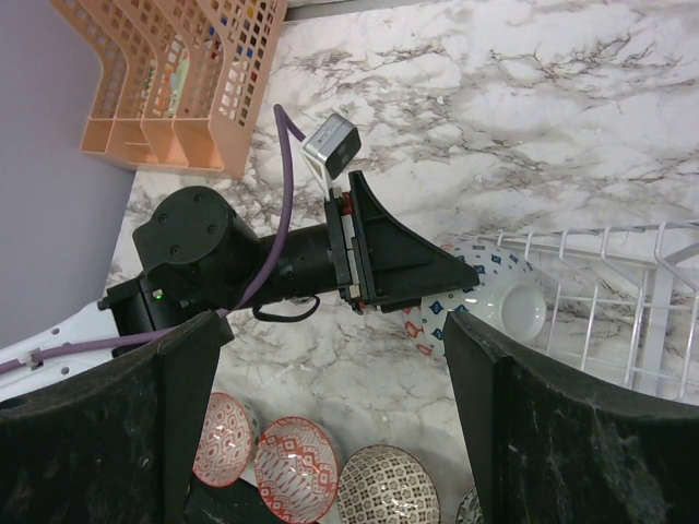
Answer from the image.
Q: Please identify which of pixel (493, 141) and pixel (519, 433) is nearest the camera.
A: Pixel (519, 433), I think.
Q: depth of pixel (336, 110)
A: The camera is 24.8 in from pixel (336, 110).
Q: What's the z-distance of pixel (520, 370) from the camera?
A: It's about 3.6 in away.
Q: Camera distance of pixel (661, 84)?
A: Looks like 17.2 in.
